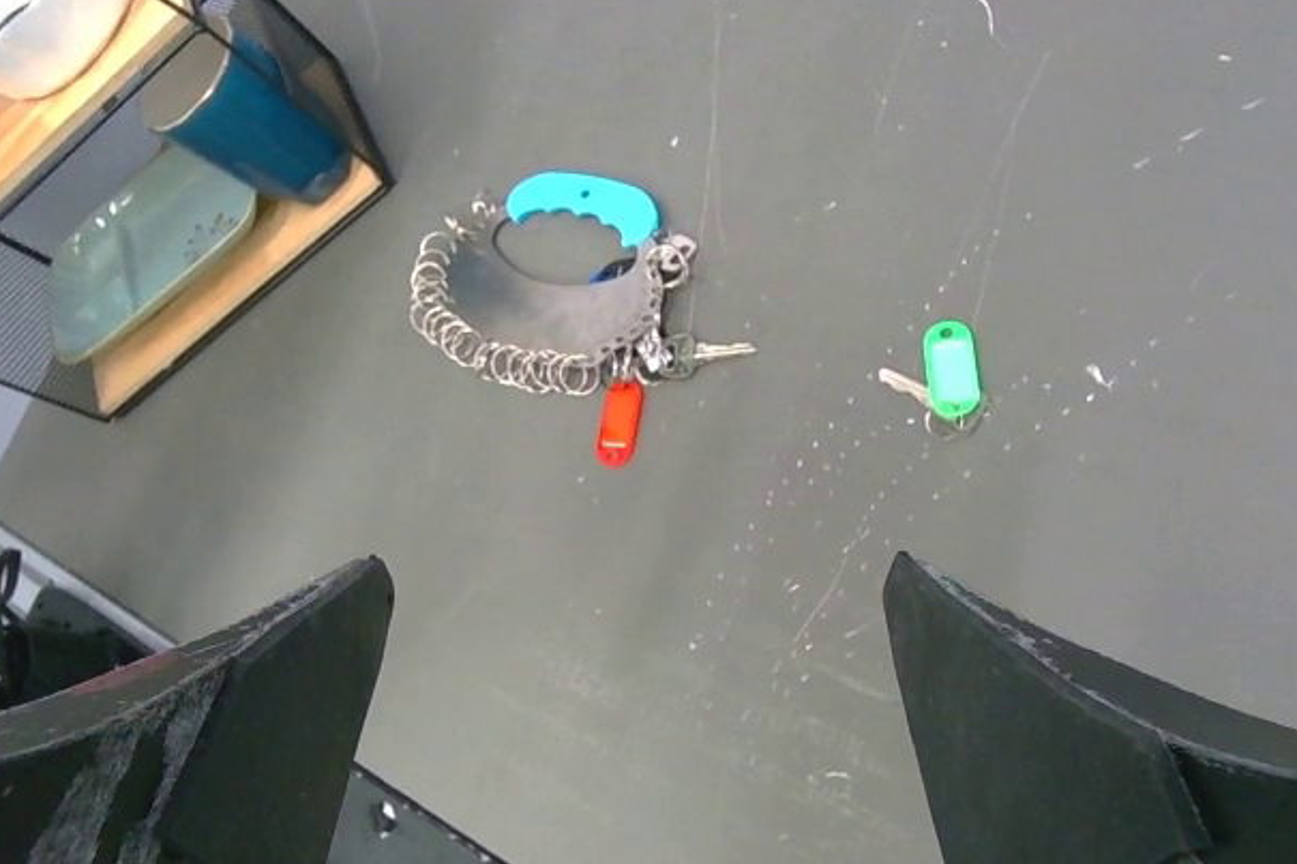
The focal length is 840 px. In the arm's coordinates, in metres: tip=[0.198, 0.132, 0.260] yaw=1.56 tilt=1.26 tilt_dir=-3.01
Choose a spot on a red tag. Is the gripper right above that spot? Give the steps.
Red tag: pixel (622, 410)
Going straight down, the gripper lands at: (877, 690)
Error right in the image: about -0.123 m
Error up in the image: about 0.151 m
Image right, in the arm's axes = (cos(yaw), sin(yaw)) = (cos(1.56), sin(1.56)) = (0.011, 1.000)
Image up, in the arm's axes = (-sin(yaw), cos(yaw)) = (-1.000, 0.011)
Move = error right * image right + error up * image up = -0.123 * (0.011, 1.000) + 0.151 * (-1.000, 0.011) = (-0.152, -0.121) m
Goal = tip + move = (0.198, 0.132) + (-0.152, -0.121) = (0.046, 0.011) m
Distance to move = sqrt((-0.152)^2 + (-0.121)^2) = 0.194 m
Lined up (within 0.02 m)? 0.194 >= 0.02, so no
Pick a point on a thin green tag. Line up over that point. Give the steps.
Thin green tag: pixel (950, 350)
Going straight down, the gripper lands at: (877, 690)
Error right in the image: about 0.048 m
Error up in the image: about 0.152 m
Image right, in the arm's axes = (cos(yaw), sin(yaw)) = (cos(1.56), sin(1.56)) = (0.011, 1.000)
Image up, in the arm's axes = (-sin(yaw), cos(yaw)) = (-1.000, 0.011)
Move = error right * image right + error up * image up = 0.048 * (0.011, 1.000) + 0.152 * (-1.000, 0.011) = (-0.151, 0.050) m
Goal = tip + move = (0.198, 0.132) + (-0.151, 0.050) = (0.047, 0.182) m
Distance to move = sqrt((-0.151)^2 + 0.050^2) = 0.159 m
Already lined up (within 0.02 m)? 0.159 >= 0.02, so no
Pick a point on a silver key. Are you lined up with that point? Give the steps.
Silver key: pixel (684, 354)
Going straight down, the gripper lands at: (877, 690)
Error right in the image: about -0.086 m
Error up in the image: about 0.178 m
Image right, in the arm's axes = (cos(yaw), sin(yaw)) = (cos(1.56), sin(1.56)) = (0.011, 1.000)
Image up, in the arm's axes = (-sin(yaw), cos(yaw)) = (-1.000, 0.011)
Move = error right * image right + error up * image up = -0.086 * (0.011, 1.000) + 0.178 * (-1.000, 0.011) = (-0.179, -0.084) m
Goal = tip + move = (0.198, 0.132) + (-0.179, -0.084) = (0.019, 0.048) m
Distance to move = sqrt((-0.179)^2 + (-0.084)^2) = 0.198 m
Lined up (within 0.02 m)? 0.198 >= 0.02, so no
